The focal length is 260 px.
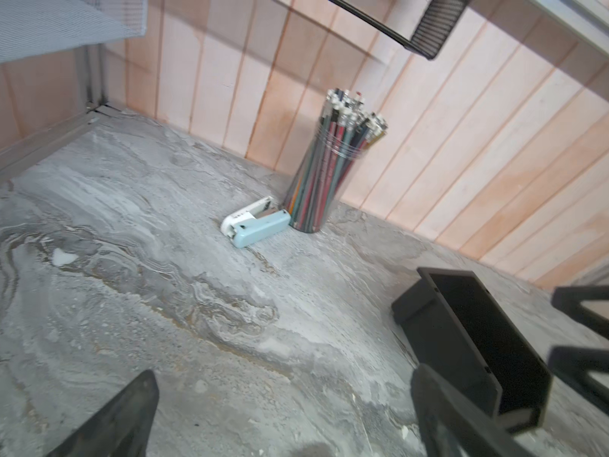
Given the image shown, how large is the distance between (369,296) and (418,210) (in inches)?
11.47

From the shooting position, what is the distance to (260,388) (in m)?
0.23

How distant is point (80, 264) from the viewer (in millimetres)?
238

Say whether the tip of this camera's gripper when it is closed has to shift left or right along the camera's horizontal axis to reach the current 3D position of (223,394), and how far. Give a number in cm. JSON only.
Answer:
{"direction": "left", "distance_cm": 6.5}

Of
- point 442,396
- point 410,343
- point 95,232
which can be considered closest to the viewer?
point 442,396

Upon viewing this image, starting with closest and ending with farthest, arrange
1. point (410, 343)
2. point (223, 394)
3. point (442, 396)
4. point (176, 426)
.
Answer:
1. point (442, 396)
2. point (176, 426)
3. point (223, 394)
4. point (410, 343)

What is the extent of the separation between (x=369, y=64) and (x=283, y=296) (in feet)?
1.25

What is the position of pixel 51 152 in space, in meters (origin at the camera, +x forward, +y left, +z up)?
(0.314, 0.333, 0.094)

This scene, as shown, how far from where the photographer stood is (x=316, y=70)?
443mm

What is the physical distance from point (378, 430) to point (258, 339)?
14.5cm

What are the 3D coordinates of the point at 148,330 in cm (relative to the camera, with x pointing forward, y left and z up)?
(22.5, 14.5, -8.9)

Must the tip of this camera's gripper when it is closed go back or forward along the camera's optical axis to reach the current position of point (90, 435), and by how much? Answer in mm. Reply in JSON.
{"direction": "back", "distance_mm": 35}

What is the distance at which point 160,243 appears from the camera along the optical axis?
29.2 cm

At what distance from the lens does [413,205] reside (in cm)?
58.6

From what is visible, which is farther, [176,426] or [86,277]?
[86,277]

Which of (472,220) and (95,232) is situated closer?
(95,232)

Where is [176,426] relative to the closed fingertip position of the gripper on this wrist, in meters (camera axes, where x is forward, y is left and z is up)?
(0.096, 0.093, -0.092)

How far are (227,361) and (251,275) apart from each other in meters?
0.10

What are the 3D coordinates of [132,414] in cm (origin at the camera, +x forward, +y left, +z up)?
(7.2, 5.2, -5.2)

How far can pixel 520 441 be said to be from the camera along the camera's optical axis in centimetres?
32.8

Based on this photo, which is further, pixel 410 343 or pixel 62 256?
pixel 410 343

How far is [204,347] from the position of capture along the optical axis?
237mm

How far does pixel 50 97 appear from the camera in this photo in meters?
0.37

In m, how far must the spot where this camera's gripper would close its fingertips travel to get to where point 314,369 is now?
0.20

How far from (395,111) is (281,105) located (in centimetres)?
20.8

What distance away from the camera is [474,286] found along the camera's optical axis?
0.38 metres

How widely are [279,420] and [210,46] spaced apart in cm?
50.6
